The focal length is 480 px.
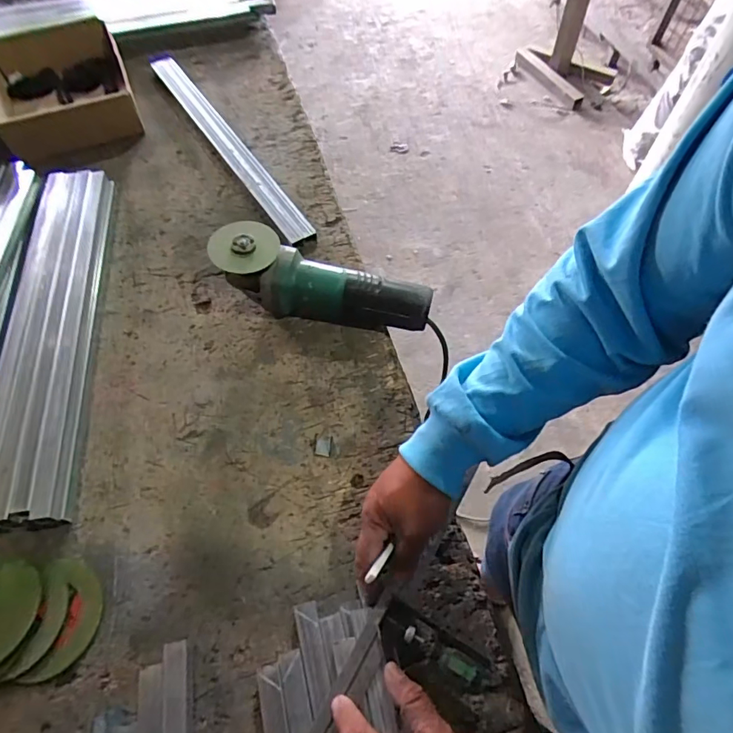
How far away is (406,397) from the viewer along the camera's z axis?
22.31 inches

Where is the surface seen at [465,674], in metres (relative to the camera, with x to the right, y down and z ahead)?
(0.082, 0.254, 0.392)

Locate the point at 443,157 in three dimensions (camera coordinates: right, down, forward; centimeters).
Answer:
(29.9, -81.5, 185.6)

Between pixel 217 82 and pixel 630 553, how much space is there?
981 millimetres

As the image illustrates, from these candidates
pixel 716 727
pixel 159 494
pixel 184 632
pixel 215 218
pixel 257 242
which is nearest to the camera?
pixel 716 727

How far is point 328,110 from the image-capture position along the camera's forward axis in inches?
80.06

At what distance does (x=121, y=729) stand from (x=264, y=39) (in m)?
1.109

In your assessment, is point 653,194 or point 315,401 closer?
point 653,194

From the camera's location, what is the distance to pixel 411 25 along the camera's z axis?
232.4 centimetres

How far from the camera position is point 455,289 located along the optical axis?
1.556 meters

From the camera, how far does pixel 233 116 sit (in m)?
0.851

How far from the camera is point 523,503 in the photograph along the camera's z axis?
485 millimetres

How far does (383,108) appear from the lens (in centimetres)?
201.3

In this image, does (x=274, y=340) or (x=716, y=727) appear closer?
(x=716, y=727)

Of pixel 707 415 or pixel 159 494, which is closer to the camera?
pixel 707 415

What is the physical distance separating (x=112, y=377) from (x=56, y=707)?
0.334 m

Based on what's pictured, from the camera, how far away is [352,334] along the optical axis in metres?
0.613

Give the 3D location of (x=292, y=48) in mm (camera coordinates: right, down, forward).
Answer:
(-352, -1507, 2254)

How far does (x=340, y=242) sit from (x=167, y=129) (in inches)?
16.23

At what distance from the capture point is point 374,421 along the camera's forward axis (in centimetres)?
55.1

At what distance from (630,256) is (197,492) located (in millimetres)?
460

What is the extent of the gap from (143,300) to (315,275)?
0.249 metres

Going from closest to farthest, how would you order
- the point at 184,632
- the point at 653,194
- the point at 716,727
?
the point at 716,727, the point at 653,194, the point at 184,632
